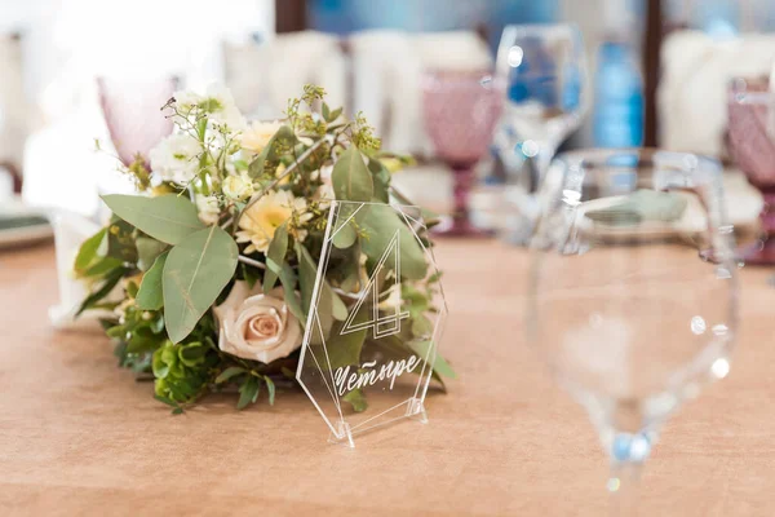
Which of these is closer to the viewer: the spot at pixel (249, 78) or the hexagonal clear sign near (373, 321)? the hexagonal clear sign near (373, 321)
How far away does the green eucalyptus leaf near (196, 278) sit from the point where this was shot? 92 centimetres
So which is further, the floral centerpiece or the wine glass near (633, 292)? the floral centerpiece
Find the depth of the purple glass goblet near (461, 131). 168 centimetres
